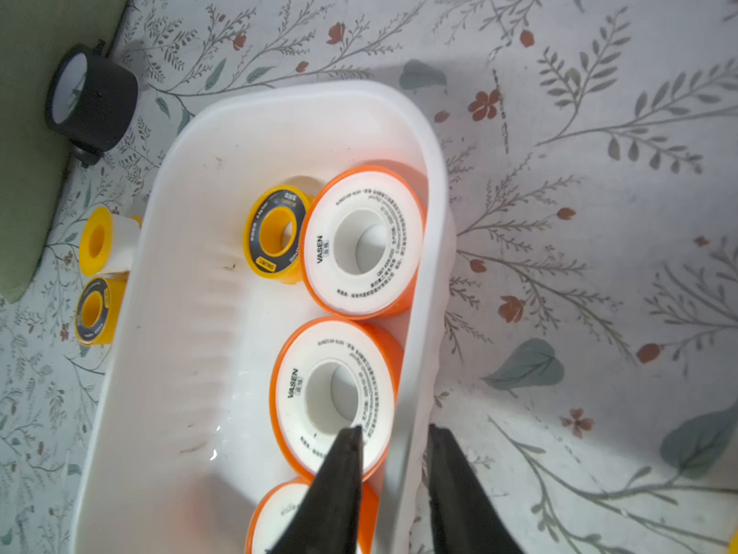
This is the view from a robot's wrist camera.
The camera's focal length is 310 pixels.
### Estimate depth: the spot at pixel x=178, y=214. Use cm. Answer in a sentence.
The spot at pixel x=178, y=214 appears at a camera distance of 18.3 centimetres.

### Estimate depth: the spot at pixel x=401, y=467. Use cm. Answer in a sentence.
The spot at pixel x=401, y=467 appears at a camera distance of 9.9 centimetres.

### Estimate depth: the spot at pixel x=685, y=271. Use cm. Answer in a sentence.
The spot at pixel x=685, y=271 appears at a camera distance of 11.1 centimetres.

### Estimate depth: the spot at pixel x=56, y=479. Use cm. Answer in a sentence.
The spot at pixel x=56, y=479 appears at a camera distance of 31.4 centimetres.

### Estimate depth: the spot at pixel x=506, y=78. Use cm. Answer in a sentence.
The spot at pixel x=506, y=78 appears at a camera distance of 15.6 centimetres.

